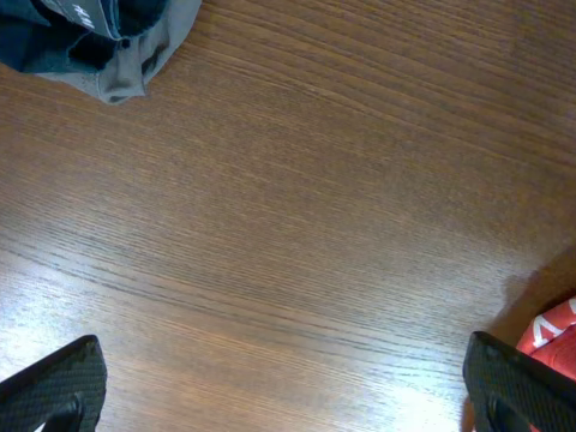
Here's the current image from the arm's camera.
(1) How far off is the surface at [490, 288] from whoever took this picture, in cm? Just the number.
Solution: 25.8
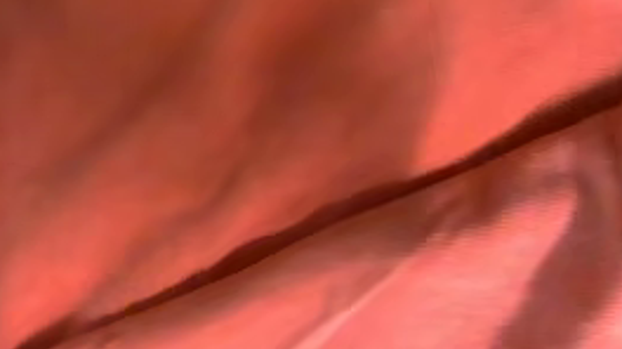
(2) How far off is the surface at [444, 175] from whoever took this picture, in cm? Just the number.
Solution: 16.8
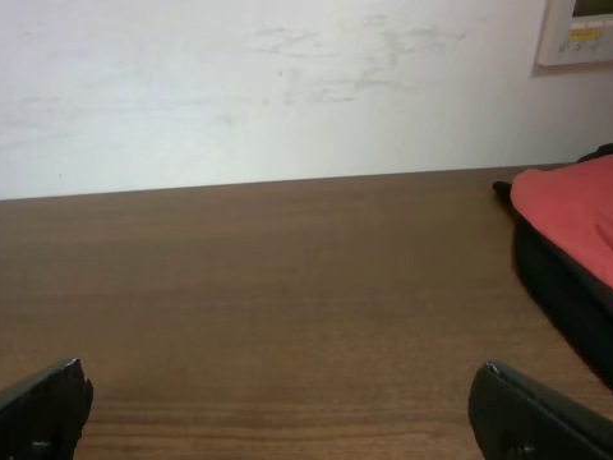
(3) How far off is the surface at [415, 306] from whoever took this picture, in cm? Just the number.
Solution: 37.3
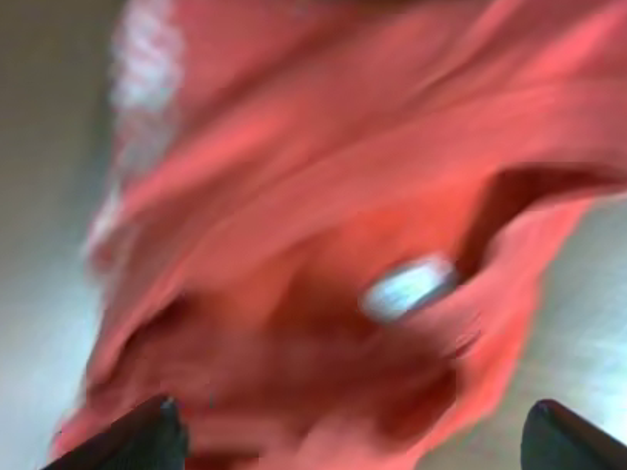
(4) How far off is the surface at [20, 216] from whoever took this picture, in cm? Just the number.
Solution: 30.0
